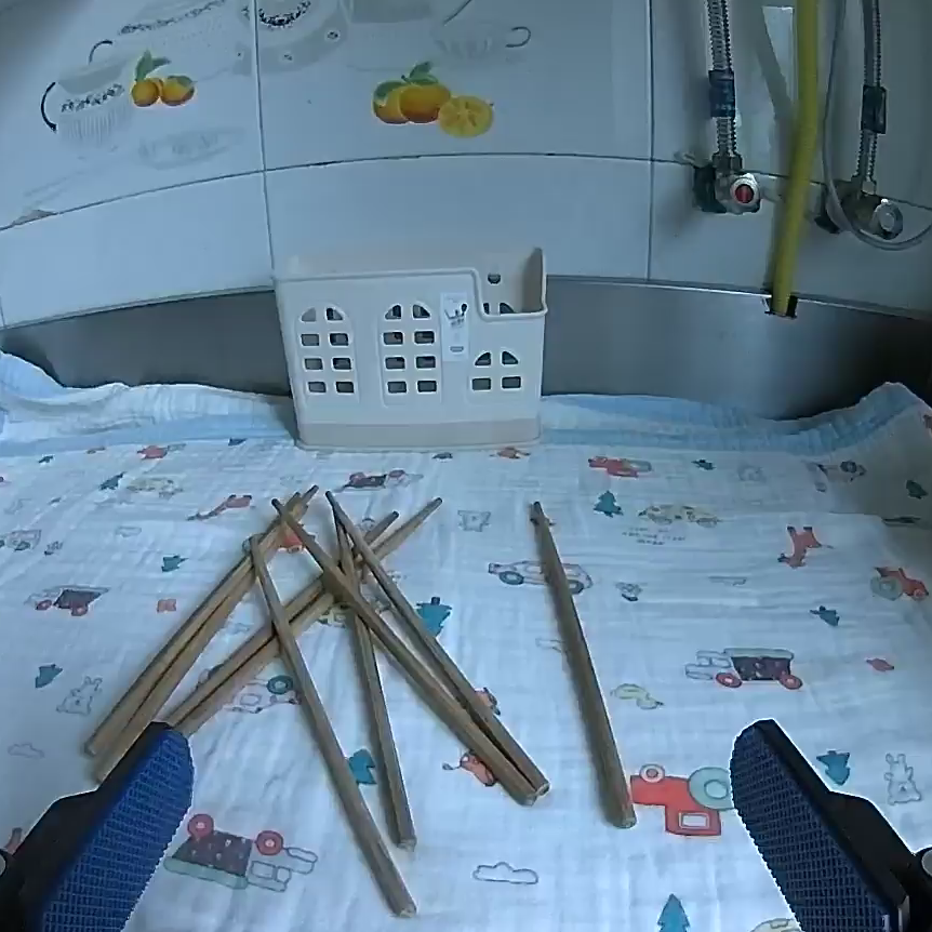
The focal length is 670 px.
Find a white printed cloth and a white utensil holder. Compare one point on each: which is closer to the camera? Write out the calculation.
White printed cloth: pixel (755, 569), depth ≈ 36.1 cm
White utensil holder: pixel (400, 359), depth ≈ 46.3 cm
Depths: 36.1 < 46.3
Closer to the camera: white printed cloth
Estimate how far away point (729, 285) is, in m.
0.52
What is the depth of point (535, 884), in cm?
21.1
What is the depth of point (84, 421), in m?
0.57
